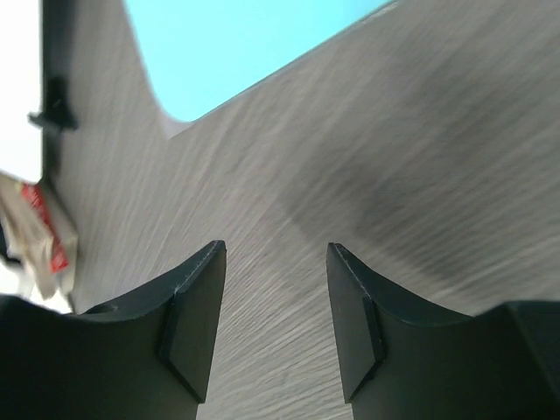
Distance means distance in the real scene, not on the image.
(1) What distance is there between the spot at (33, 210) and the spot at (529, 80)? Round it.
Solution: Around 50 cm, point to point.
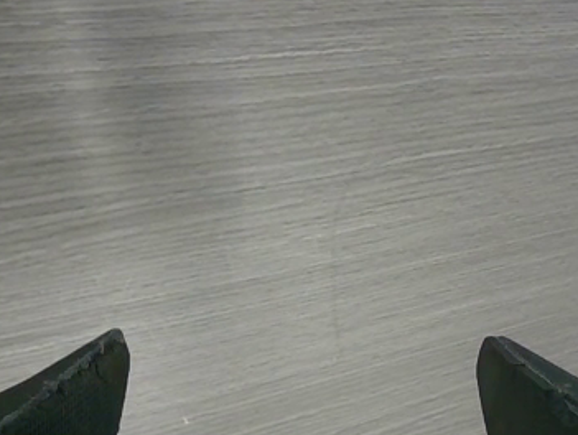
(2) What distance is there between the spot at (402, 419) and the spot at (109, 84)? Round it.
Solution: Around 22 cm, point to point.
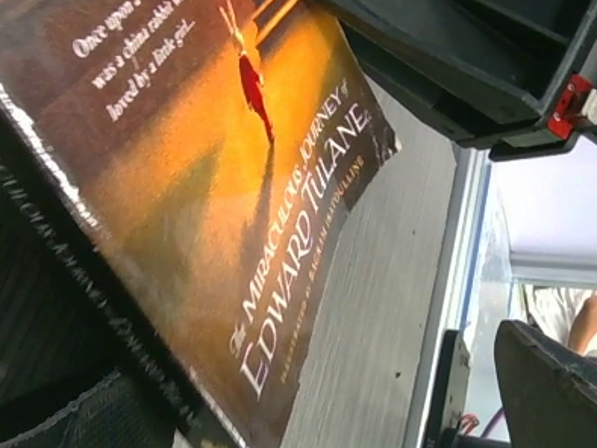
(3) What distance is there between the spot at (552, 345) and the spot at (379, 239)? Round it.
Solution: Around 17 cm, point to point.
